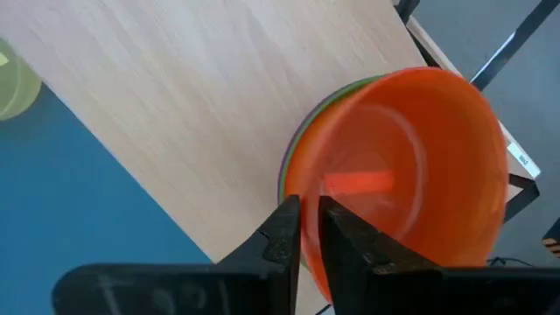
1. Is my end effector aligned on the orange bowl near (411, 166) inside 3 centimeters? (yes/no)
No.
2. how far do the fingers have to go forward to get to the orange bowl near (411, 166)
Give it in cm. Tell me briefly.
6.4 centimeters or so.
